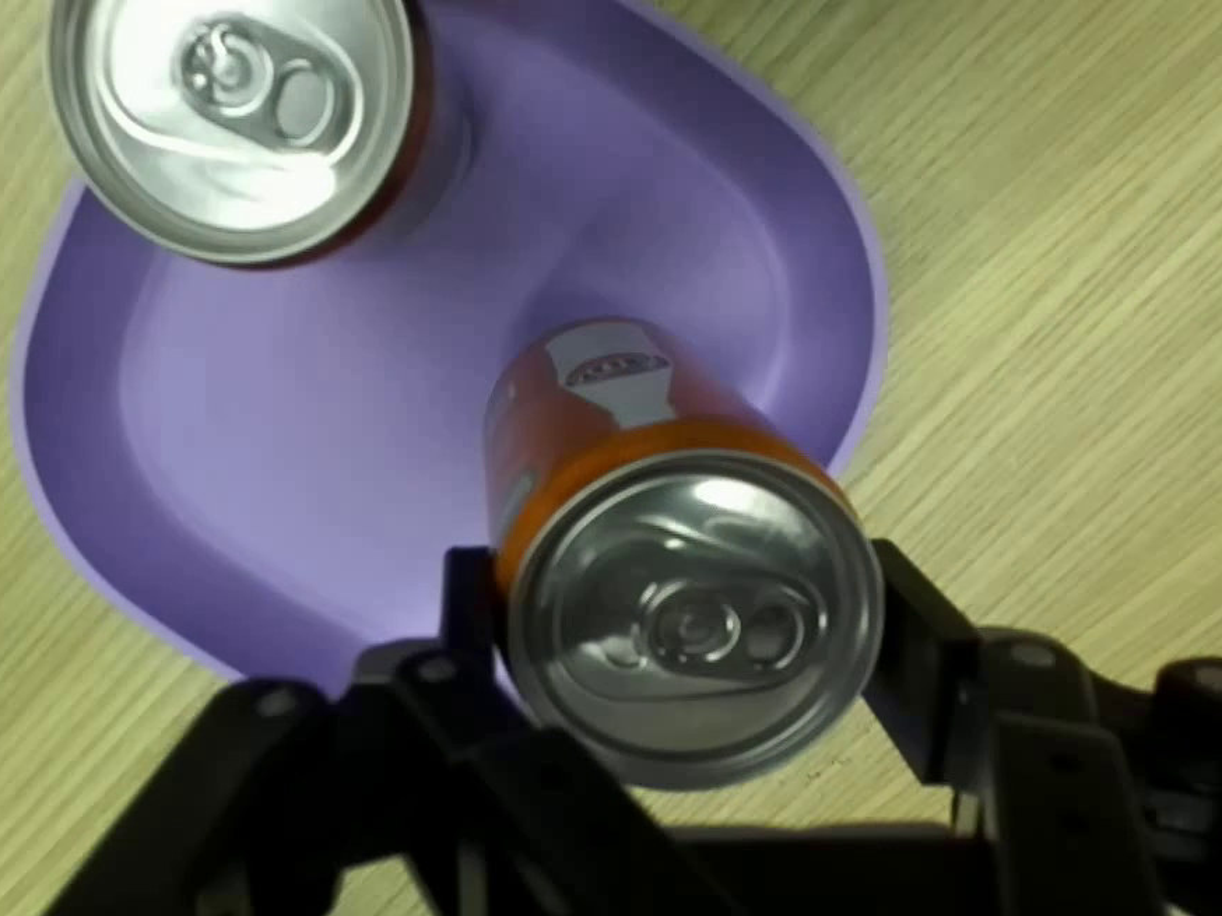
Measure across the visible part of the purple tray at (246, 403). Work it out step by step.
Actual size ≈ 20.2 cm
Opposite edges: (33, 500), (826, 152)
Size in pixels = √((826 - 33)² + (500 - 152)²) = 866 px
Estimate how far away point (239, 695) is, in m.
0.12
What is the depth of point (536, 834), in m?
0.09
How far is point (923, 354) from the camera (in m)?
0.26
